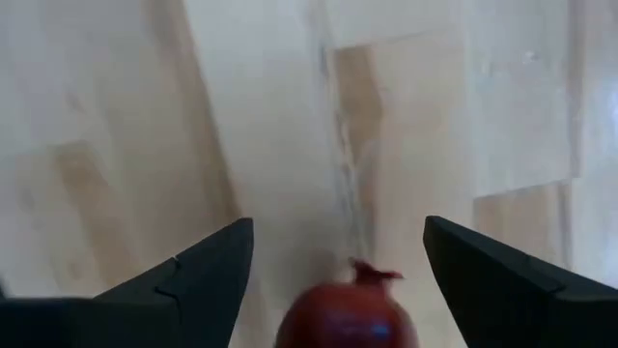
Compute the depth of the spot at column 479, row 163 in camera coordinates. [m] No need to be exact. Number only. 0.12
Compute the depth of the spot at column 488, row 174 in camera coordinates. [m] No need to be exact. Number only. 0.12
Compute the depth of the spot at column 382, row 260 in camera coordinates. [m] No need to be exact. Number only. 0.13
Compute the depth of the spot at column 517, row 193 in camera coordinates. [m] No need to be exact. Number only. 0.12
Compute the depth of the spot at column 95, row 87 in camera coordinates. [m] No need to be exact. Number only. 0.10
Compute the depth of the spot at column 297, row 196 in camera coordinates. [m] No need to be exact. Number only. 0.12
